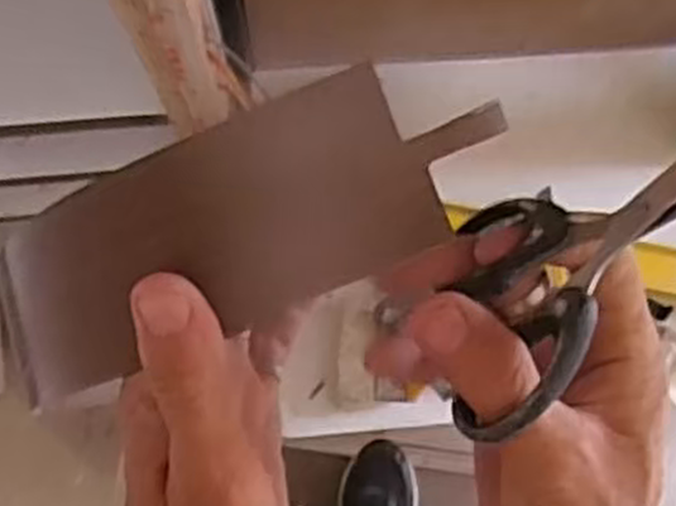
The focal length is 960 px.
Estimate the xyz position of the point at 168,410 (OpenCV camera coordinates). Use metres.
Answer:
(-0.046, 0.043, 0.263)

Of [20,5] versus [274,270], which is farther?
[20,5]

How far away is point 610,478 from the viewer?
0.277 meters

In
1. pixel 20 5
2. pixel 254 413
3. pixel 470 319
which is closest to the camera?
pixel 470 319

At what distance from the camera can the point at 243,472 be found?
0.259m

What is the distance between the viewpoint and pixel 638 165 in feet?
3.711

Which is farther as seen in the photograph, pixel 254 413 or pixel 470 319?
pixel 254 413

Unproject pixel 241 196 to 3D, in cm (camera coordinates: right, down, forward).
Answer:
(-2.7, -1.6, 26.9)

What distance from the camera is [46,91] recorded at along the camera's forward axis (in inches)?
40.94

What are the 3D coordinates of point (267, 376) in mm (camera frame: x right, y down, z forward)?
(-25, 44, 339)

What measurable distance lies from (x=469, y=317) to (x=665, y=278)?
87.1cm

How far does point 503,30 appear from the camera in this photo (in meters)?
1.101

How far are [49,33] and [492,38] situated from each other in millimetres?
481

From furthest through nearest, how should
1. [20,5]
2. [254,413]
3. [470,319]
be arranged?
[20,5] → [254,413] → [470,319]

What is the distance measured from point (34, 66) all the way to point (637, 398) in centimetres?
88.0

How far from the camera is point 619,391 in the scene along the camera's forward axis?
287 millimetres

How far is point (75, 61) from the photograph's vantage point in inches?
40.95

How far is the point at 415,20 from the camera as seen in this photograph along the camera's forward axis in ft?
3.697

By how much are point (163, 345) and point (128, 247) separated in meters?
0.034

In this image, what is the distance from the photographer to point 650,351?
11.52 inches

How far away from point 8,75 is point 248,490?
86.5 centimetres
